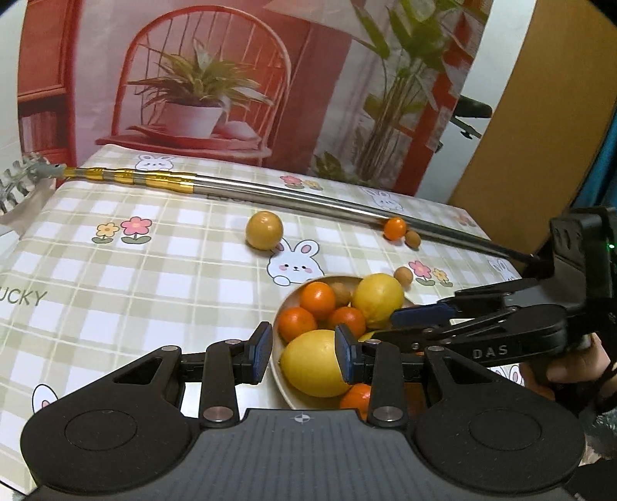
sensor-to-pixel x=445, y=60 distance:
57.0 cm
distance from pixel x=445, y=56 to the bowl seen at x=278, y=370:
83.3 cm
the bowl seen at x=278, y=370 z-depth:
21.0 cm
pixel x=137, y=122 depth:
53.3 cm
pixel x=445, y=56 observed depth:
56.0 cm
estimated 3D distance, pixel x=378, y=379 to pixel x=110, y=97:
71.8 cm
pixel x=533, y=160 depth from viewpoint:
51.3 cm
